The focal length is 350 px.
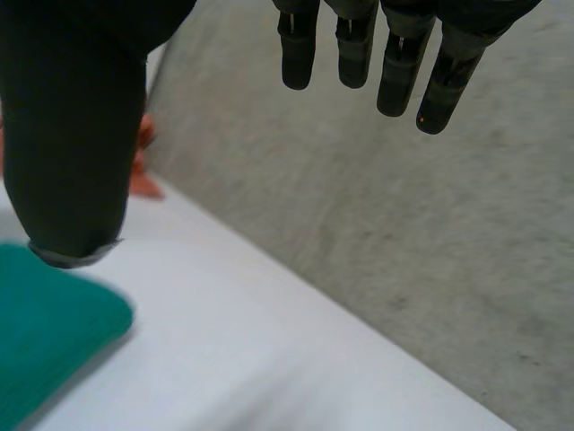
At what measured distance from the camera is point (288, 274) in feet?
2.39

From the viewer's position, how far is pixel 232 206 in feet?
2.68

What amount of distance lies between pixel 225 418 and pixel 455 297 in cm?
44.5

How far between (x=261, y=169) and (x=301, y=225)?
0.16 meters

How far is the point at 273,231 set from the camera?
76.8 cm

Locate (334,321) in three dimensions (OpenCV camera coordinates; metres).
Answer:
(0.090, 0.192, 0.626)

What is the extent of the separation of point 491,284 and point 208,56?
2.509 ft

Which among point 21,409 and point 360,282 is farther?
point 360,282

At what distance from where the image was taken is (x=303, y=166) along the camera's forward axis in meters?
0.73

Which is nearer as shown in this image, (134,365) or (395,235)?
(134,365)

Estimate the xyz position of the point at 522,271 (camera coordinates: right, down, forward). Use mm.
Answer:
(379, 94, 557)

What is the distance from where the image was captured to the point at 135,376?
331mm

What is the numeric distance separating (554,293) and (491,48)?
39.8 cm

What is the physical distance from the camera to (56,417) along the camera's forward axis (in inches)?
10.55

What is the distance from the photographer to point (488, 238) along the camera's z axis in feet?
1.90

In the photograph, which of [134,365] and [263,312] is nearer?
[134,365]

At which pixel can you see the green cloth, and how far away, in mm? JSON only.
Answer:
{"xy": [45, 341], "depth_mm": 307}

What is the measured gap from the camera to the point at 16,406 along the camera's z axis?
0.26m
